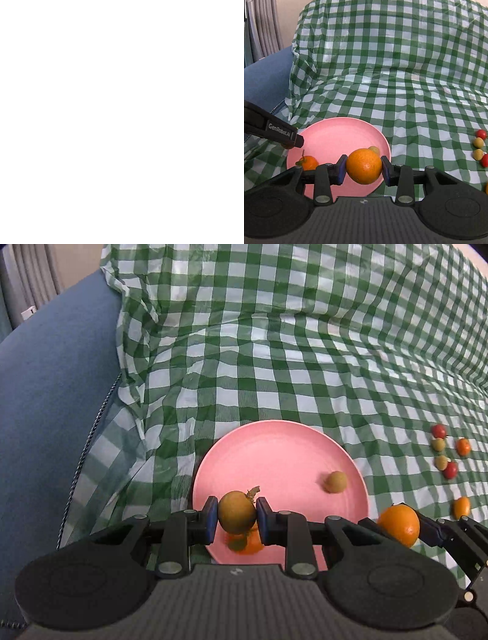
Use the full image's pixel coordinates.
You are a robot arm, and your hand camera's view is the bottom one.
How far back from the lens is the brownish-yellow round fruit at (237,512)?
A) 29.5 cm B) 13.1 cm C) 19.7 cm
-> B)
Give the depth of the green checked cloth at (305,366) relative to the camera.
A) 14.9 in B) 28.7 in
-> A)
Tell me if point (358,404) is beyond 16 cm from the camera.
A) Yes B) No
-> A)
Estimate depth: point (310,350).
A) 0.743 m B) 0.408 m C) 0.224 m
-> B)
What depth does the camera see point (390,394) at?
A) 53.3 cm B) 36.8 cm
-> B)
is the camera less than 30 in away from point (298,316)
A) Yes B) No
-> A)
